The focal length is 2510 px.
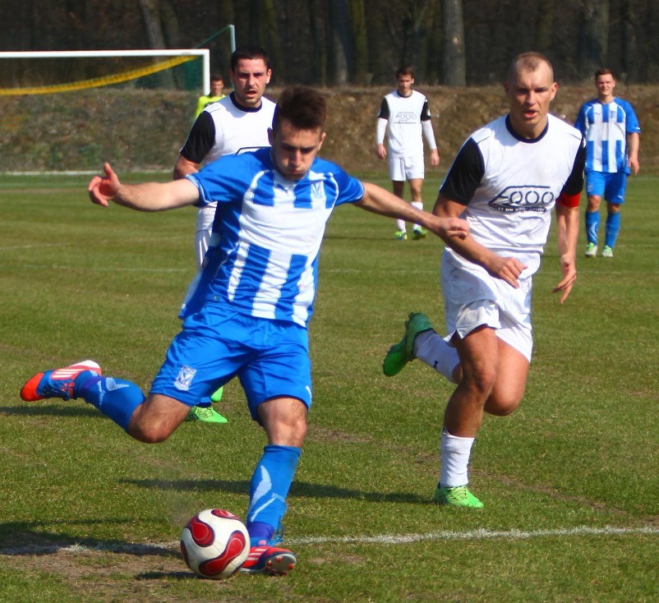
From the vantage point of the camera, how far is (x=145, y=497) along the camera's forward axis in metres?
11.7

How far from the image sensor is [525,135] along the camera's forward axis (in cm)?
1169

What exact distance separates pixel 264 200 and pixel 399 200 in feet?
2.64

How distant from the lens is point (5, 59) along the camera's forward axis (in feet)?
203

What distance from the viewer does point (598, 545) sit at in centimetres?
1031

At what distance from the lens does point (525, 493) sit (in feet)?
39.0

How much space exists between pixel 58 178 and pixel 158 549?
52.2 meters

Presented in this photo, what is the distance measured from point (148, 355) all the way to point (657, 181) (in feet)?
153

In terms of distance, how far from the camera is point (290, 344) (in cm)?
1009

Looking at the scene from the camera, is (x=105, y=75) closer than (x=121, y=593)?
No

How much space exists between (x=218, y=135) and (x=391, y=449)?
9.58 ft

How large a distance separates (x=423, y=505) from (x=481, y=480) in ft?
3.16

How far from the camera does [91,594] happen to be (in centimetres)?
907

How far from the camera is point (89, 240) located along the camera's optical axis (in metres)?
36.1

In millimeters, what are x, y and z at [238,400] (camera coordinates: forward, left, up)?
(16294, 589, -643)

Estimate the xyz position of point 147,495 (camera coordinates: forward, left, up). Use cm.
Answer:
(1173, 85, -91)

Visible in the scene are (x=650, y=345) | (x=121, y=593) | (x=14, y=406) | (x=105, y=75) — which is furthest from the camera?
(x=105, y=75)

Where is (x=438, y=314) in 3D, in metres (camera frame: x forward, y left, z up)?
(23.10, -1.00, -0.12)

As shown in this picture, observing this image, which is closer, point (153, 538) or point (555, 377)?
point (153, 538)

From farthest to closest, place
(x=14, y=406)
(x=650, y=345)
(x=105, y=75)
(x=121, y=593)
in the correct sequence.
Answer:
1. (x=105, y=75)
2. (x=650, y=345)
3. (x=14, y=406)
4. (x=121, y=593)

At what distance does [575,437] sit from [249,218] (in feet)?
14.8

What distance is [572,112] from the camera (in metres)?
78.5

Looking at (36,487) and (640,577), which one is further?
(36,487)
